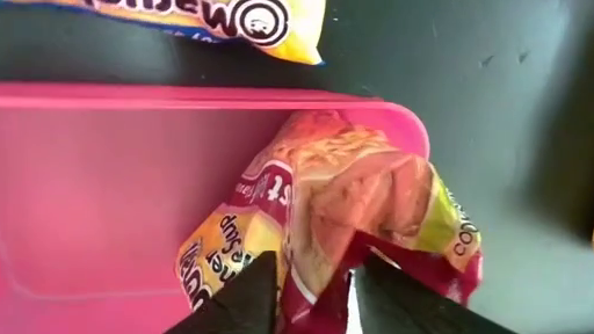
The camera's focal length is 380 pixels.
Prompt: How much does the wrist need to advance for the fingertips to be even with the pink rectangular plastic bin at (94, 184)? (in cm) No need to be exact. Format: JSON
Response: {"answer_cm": 9}

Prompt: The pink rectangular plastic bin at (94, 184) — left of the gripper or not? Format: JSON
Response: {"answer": true}

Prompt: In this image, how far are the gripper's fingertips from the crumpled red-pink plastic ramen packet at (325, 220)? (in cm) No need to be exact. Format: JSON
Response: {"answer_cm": 2}

